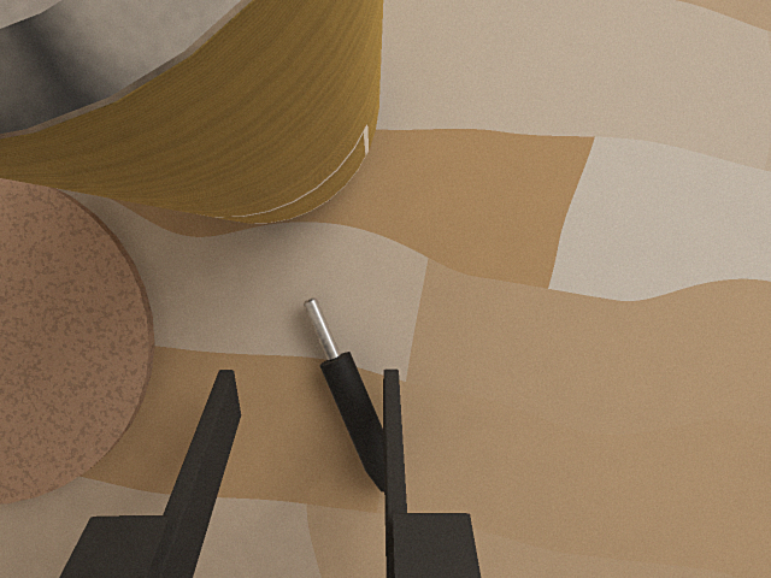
Q: In the wrist-mounted camera's picture, how far above or below the tool's aim does the can appear?
A: up by 0.087m
Q: Are my fingertips within 0.02m of point (323,249)? Return a boolean.
A: false
Q: Please say if the plug is on the left or right of the tool.
A: right
Q: To line the hand up with point (752,234), how far left or right, and how far up or down?
A: right by 0.125m, up by 0.030m
Q: Lining up with point (729,129) — what's the left/right and up/down move for the gripper?
A: right by 0.117m, up by 0.057m
Q: Ignoring left-right and up-down, how far ahead of the fingers along the gripper's pointing direction is point (729,129)?
A: 0.043m
